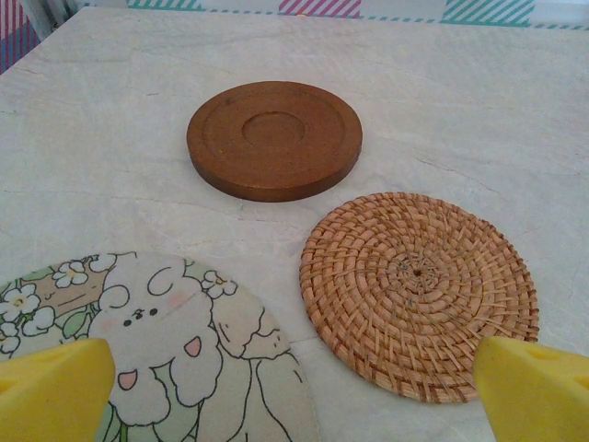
- Compared with the right side of the image, does the left side show more or less of the wicker coaster located at (419,290)?
- Less
- Moving sideways, through which edge could the rabbit-print coaster located at (166,350) leave the frame after the shorter trip: left or right?
- Left
